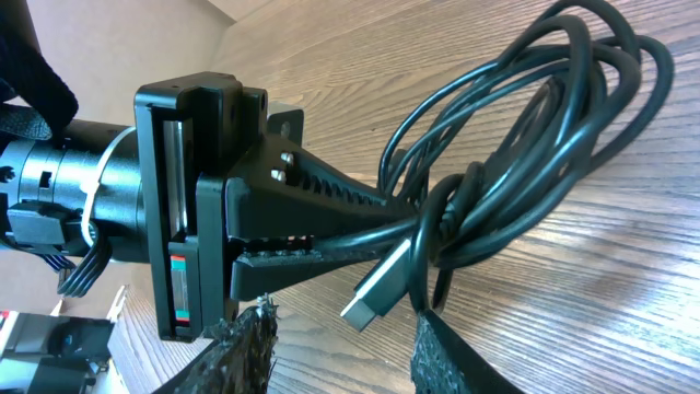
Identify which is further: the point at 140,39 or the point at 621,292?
the point at 140,39

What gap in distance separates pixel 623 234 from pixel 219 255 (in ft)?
0.756

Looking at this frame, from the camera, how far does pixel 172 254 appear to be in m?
0.123

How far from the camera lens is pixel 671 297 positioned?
0.191 m

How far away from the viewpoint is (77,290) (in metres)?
0.116

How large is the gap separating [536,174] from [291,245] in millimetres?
85

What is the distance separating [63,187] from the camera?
0.118 metres

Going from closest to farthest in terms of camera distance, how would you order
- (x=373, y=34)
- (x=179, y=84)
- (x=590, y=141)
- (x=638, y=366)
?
(x=590, y=141)
(x=179, y=84)
(x=638, y=366)
(x=373, y=34)

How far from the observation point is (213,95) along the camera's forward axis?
12.1 cm

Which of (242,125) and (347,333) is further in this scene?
(347,333)

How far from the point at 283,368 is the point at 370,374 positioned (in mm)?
117

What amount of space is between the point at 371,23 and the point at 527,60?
36.6 centimetres

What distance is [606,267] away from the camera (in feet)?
0.702

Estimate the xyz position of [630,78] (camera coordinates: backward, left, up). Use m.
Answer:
(-0.097, -0.078, 0.032)

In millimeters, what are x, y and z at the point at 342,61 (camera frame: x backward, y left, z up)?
(-485, 5, 182)

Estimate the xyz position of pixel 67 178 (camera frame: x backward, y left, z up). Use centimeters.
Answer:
(-11.8, 9.4, 0.6)

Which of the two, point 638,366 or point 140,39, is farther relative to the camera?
point 140,39

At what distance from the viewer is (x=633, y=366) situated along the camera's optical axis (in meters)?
0.193

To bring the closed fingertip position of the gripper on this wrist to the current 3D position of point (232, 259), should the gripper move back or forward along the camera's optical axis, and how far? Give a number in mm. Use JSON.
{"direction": "forward", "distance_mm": 32}

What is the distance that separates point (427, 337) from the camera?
81 millimetres

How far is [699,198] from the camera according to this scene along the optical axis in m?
0.196

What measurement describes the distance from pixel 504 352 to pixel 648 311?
8.5cm

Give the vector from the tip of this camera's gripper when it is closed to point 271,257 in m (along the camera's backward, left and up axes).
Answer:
(-0.034, 0.027, 0.012)

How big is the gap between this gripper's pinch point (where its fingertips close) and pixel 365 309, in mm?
15

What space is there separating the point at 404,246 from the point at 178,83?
90 mm

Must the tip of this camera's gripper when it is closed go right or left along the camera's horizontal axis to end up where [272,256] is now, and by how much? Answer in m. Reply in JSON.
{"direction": "left", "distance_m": 0.027}

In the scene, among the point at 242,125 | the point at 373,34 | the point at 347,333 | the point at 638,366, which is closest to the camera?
the point at 242,125
